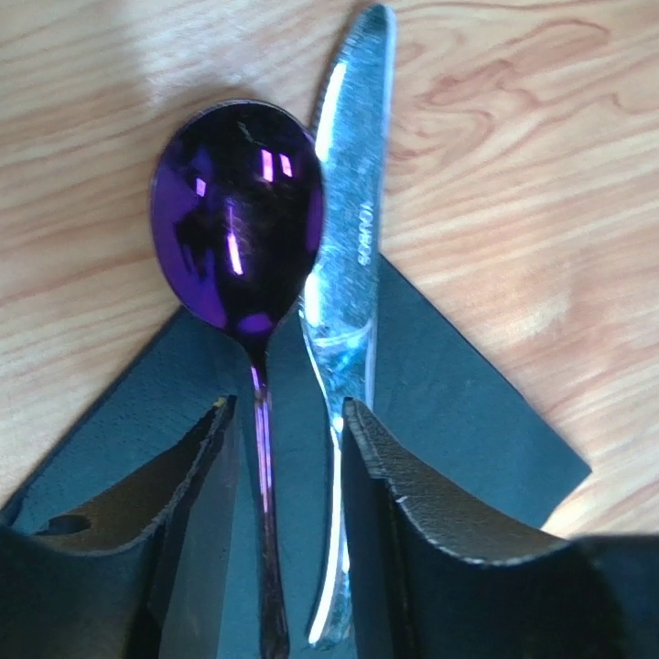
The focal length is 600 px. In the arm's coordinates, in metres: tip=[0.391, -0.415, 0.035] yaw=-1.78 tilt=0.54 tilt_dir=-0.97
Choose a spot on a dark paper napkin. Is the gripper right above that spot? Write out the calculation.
Dark paper napkin: at (453, 410)
Going straight down, the gripper lands at: (268, 379)
Offset right in the image ≈ 0.065 m
Offset up in the image ≈ -0.028 m
Image right, in the arm's axes = (cos(yaw), sin(yaw)) = (cos(-1.78), sin(-1.78)) = (-0.208, -0.978)
Image up, in the arm's axes = (-sin(yaw), cos(yaw)) = (0.978, -0.208)
Move = offset right * image right + offset up * image up = 0.065 * (-0.208, -0.978) + (-0.028) * (0.978, -0.208) = (-0.041, -0.058) m
Goal = tip + move = (0.391, -0.415) + (-0.041, -0.058) = (0.350, -0.473) m
Length of the move = sqrt((-0.041)^2 + (-0.058)^2) = 0.071 m
Lined up (within 0.02 m)? 0.071 >= 0.02, so no
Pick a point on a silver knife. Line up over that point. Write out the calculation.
Silver knife: at (340, 298)
Going straight down, the gripper lands at: (268, 379)
Offset right in the image ≈ 0.019 m
Offset up in the image ≈ 0.023 m
Image right, in the arm's axes = (cos(yaw), sin(yaw)) = (cos(-1.78), sin(-1.78)) = (-0.208, -0.978)
Image up, in the arm's axes = (-sin(yaw), cos(yaw)) = (0.978, -0.208)
Move = offset right * image right + offset up * image up = 0.019 * (-0.208, -0.978) + 0.023 * (0.978, -0.208) = (0.019, -0.023) m
Goal = tip + move = (0.391, -0.415) + (0.019, -0.023) = (0.410, -0.438) m
Length of the move = sqrt(0.019^2 + (-0.023)^2) = 0.030 m
Lined up before the move (within 0.02 m)? 0.030 >= 0.02, so no
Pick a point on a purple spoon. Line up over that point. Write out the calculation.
Purple spoon: at (237, 193)
Going straight down, the gripper lands at: (268, 379)
Offset right in the image ≈ -0.013 m
Offset up in the image ≈ 0.058 m
Image right, in the arm's axes = (cos(yaw), sin(yaw)) = (cos(-1.78), sin(-1.78)) = (-0.208, -0.978)
Image up, in the arm's axes = (-sin(yaw), cos(yaw)) = (0.978, -0.208)
Move = offset right * image right + offset up * image up = -0.013 * (-0.208, -0.978) + 0.058 * (0.978, -0.208) = (0.059, 0.001) m
Goal = tip + move = (0.391, -0.415) + (0.059, 0.001) = (0.450, -0.414) m
Length of the move = sqrt(0.059^2 + 0.001^2) = 0.059 m
Lined up before the move (within 0.02 m)? 0.059 >= 0.02, so no
